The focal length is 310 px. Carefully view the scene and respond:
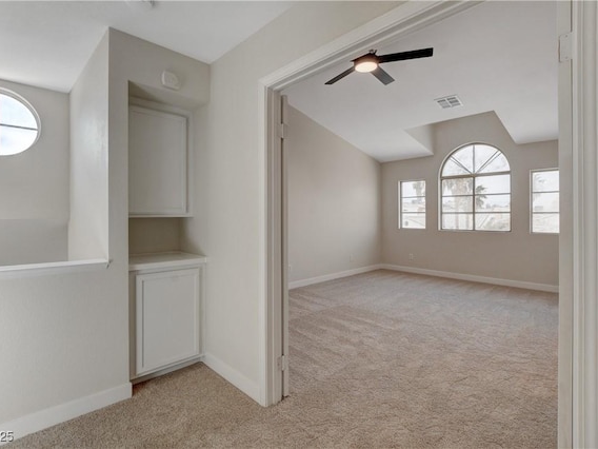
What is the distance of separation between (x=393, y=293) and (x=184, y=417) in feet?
12.7

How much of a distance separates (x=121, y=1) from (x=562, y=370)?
9.04 ft

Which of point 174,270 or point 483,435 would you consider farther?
point 174,270

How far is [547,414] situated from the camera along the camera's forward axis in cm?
200

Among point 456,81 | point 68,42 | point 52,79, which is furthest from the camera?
point 456,81

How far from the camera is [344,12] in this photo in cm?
161

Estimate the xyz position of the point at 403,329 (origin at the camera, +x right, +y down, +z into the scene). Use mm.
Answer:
(1161, 1165, 3486)

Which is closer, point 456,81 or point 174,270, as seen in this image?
point 174,270

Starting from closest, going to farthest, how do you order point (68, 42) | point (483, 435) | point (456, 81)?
point (483, 435), point (68, 42), point (456, 81)

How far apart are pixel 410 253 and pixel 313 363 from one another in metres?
4.97

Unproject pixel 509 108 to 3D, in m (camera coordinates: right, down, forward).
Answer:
(2.91, -1.61, 4.39)

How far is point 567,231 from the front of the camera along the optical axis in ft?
3.22

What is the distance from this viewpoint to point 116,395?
2060 mm

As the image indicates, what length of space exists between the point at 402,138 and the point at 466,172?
153cm

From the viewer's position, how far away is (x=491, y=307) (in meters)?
4.35

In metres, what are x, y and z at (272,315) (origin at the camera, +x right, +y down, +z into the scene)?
(-0.18, 0.60, 2.05)

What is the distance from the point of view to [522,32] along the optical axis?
2.94 meters

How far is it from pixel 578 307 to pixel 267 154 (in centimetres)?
164

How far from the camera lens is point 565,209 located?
99cm

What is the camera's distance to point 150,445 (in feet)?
5.45

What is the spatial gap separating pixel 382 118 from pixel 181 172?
151 inches

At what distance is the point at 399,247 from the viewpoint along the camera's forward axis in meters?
7.18

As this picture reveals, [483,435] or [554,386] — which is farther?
[554,386]
